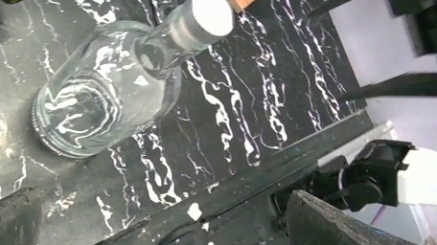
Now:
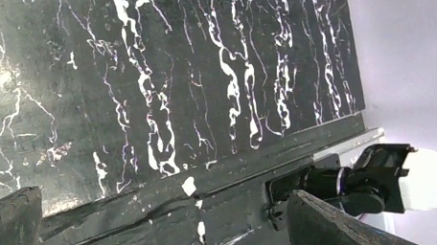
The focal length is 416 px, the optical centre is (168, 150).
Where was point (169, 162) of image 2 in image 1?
[169, 193]
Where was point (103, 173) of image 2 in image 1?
[108, 214]
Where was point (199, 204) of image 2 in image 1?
[206, 226]
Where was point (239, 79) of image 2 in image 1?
[226, 106]
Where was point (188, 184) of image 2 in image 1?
[193, 209]
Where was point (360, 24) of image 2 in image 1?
[345, 27]
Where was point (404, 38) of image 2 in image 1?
[390, 32]
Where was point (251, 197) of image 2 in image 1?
[258, 212]
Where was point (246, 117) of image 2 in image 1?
[240, 138]
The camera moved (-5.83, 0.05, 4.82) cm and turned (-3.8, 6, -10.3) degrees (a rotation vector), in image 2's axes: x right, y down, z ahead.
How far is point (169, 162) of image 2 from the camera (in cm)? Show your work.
In image 1: (169, 193)
Lens distortion: small
With the camera's turn undone = (169, 193) rotated by (3.8, -6, 10.3) degrees = (120, 161)
Disparity in x = 120 − 169 = -49 px
Pixels from centre = 120 − 168 = -48 px
Depth = (focal length × move right − pixels from centre × move ahead) / disparity = (416 × (-5.83) − (-48) × 4.82) / (-49) = (-2425.28 − (-231.36)) / (-49) = -2193.92 / (-49) = 44.8 cm
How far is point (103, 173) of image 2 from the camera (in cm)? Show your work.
In image 1: (108, 214)
Lens distortion: small
With the camera's turn undone = (108, 214) rotated by (3.8, -6, 10.3) degrees = (55, 171)
Disparity in x = 55 − 103 = -48 px
Pixels from centre = 55 − 168 = -113 px
Depth = (focal length × move right − pixels from centre × move ahead) / disparity = (416 × (-5.83) − (-113) × 4.82) / (-48) = (-2425.28 − (-544.66)) / (-48) = -1880.62 / (-48) = 39.2 cm
